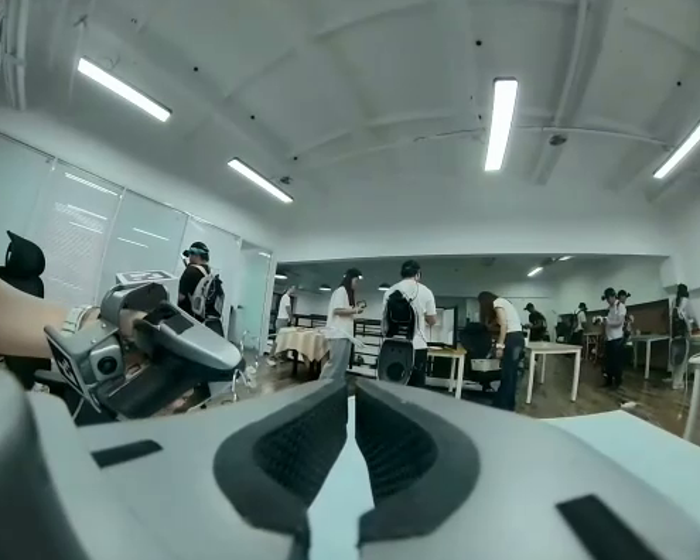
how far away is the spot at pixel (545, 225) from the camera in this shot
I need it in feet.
8.5 feet

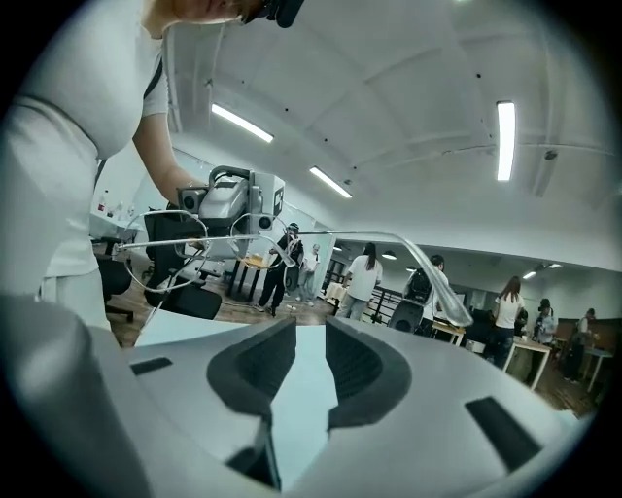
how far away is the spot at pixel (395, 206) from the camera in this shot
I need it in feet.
11.5 feet

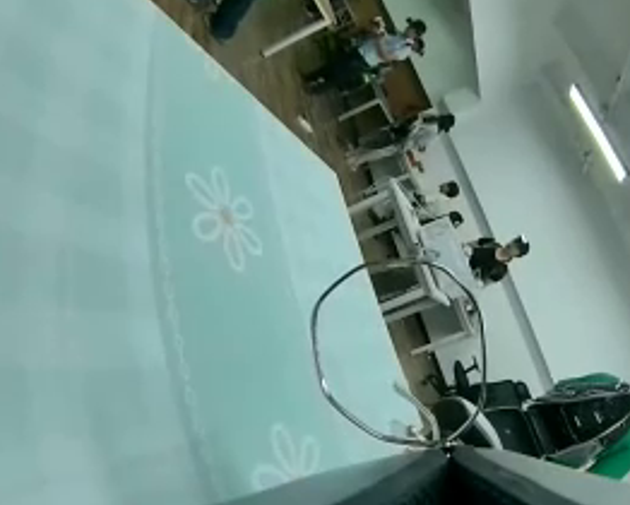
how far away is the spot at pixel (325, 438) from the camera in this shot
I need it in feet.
1.5 feet

